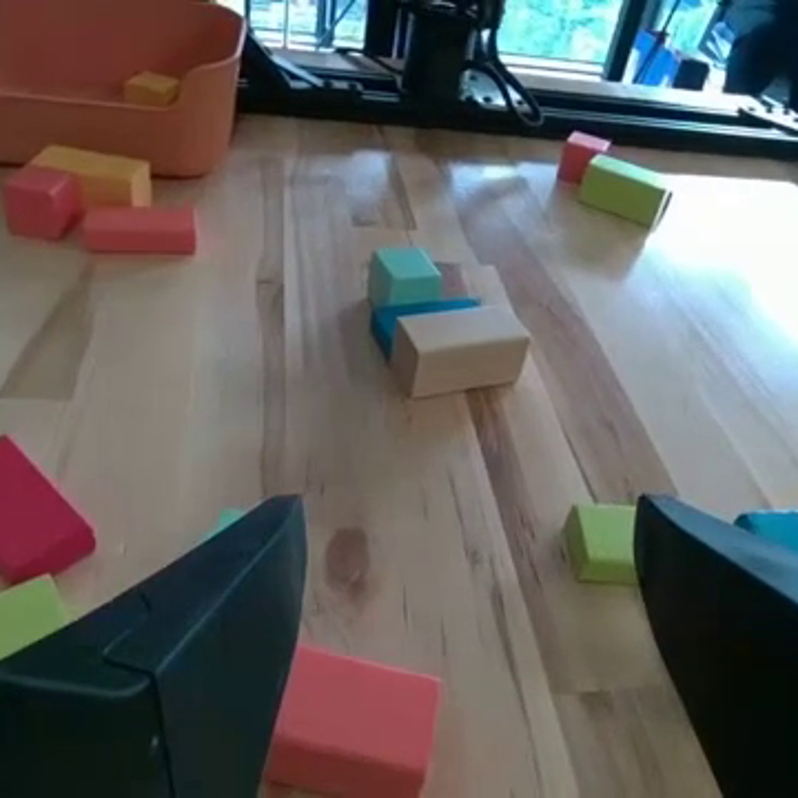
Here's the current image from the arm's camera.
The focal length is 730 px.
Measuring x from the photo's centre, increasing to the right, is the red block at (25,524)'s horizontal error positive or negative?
negative
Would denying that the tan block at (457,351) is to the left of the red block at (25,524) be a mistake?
no
